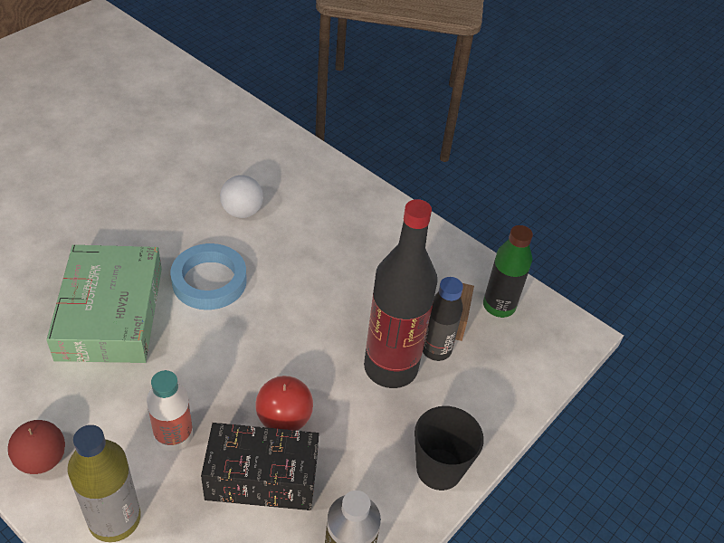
The estimated depth of the box seen at (260, 466) from the camera is 0.98 m.
The ball seen at (241, 196) has a depth from the camera of 1.28 m.
Of the spot at pixel (374, 518) and the bottle seen at (509, 273), the camera is farther from the bottle seen at (509, 273).
By my estimate, the spot at pixel (147, 248) is 1.21 m from the camera.
Looking through the camera, the spot at pixel (142, 352) is about 1.12 m away.
Along the camera's viewing axis, the spot at pixel (128, 180) is 1.37 m out.
In this image, the depth of the spot at pixel (502, 240) is roughly 2.32 m.
Measured from the camera, the farther of the spot at pixel (614, 119) and the spot at pixel (618, 435) is the spot at pixel (614, 119).
